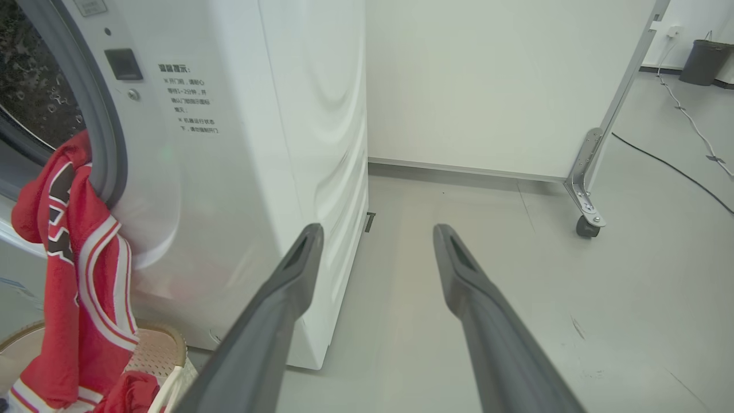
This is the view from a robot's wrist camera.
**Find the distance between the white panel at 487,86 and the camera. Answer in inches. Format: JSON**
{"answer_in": 27.3}

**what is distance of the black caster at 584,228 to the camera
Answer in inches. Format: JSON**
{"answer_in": 27.7}

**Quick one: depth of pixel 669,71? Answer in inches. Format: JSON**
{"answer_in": 93.5}

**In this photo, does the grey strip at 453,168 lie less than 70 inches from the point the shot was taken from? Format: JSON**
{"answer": true}

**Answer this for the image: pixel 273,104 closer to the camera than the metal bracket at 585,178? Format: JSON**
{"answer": true}

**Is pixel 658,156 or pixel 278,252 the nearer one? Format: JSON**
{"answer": "pixel 278,252"}

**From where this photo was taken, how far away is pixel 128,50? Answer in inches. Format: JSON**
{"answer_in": 7.5}

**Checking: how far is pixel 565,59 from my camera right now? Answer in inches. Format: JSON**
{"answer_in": 24.6}

